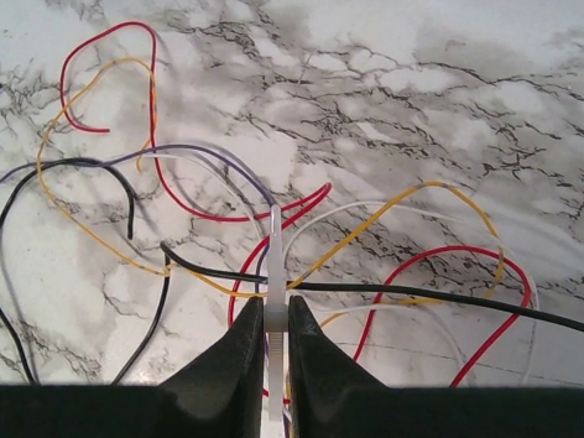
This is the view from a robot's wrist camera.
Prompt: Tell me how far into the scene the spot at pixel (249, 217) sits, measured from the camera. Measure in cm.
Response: The spot at pixel (249, 217) sits about 24.8 centimeters away.

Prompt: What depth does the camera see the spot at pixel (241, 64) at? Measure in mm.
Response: 273 millimeters, roughly.

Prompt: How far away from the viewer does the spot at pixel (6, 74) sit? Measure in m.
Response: 0.331 meters from the camera.

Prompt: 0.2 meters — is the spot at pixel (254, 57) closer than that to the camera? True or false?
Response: False

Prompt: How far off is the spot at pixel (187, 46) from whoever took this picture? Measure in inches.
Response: 11.3 inches or so.

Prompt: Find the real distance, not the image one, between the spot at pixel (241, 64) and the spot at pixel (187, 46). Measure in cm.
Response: Around 4.0 centimeters.

